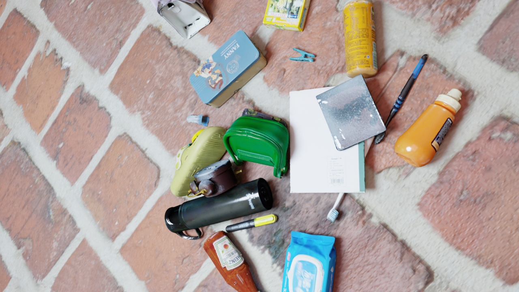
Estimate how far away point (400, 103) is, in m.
0.69
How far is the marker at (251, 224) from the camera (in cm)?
79.6
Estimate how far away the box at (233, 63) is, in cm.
83.3
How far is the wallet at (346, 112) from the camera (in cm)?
69.7
